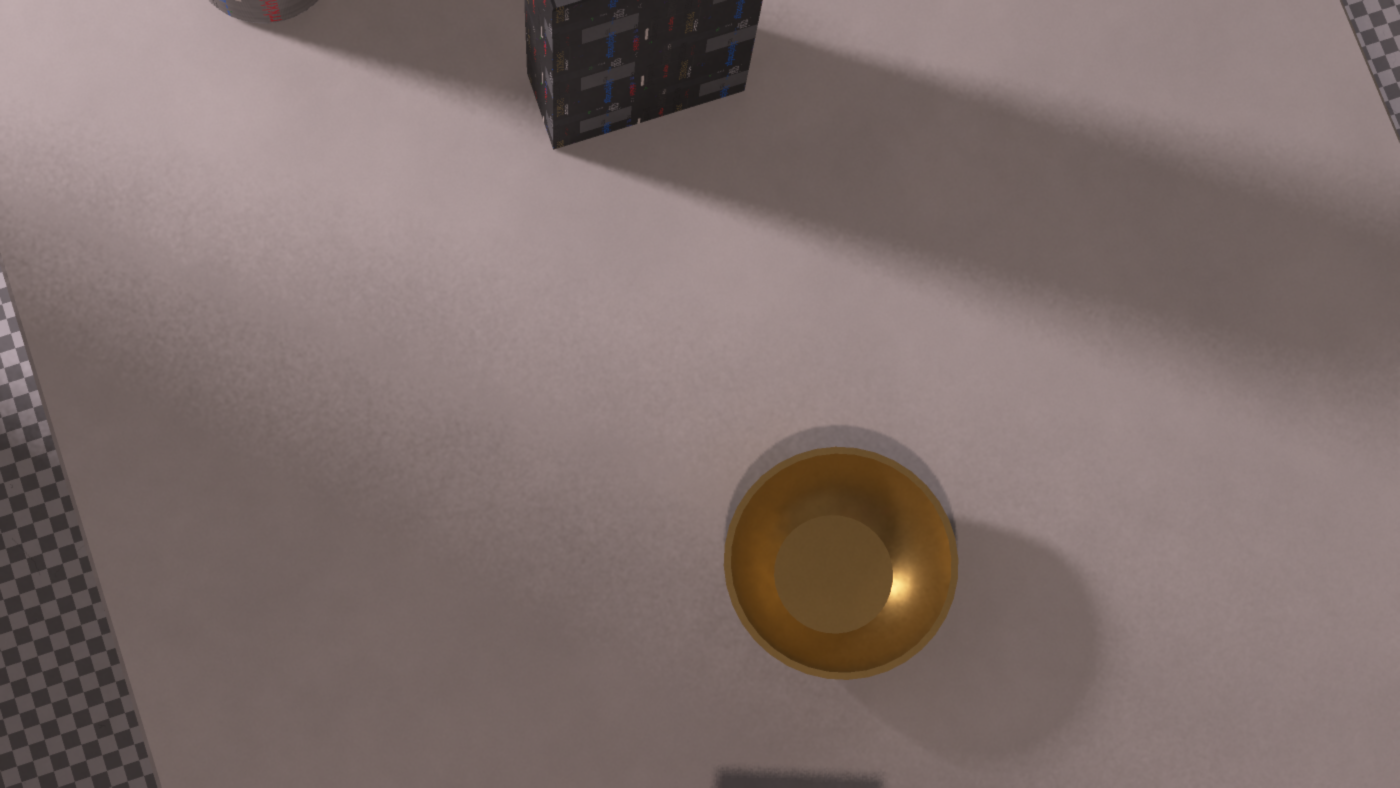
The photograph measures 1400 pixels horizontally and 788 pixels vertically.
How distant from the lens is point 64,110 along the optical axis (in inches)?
45.78

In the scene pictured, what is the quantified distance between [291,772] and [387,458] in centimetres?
14.0

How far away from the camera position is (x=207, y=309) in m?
1.146

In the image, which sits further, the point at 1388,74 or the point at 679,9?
the point at 1388,74

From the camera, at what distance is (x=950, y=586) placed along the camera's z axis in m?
1.099

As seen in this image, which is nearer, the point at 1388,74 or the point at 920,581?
the point at 920,581

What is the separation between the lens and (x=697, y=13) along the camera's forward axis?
1062mm

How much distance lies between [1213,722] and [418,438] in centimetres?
36.4

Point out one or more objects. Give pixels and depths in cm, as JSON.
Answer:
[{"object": "bowl", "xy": [841, 563], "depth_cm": 113.1}]

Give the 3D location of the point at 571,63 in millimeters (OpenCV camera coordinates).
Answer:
(-52, -135, 1069)

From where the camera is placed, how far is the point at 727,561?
1.096m

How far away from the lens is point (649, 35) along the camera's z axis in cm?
106.8

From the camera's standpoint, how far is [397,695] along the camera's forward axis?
3.650ft

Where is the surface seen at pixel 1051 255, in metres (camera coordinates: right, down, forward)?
(0.157, -0.062, 1.171)

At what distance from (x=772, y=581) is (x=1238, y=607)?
0.204 m

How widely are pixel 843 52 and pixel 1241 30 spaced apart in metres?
0.184

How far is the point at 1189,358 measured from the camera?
116.4cm

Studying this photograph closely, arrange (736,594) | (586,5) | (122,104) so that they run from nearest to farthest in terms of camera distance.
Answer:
(586,5) → (736,594) → (122,104)
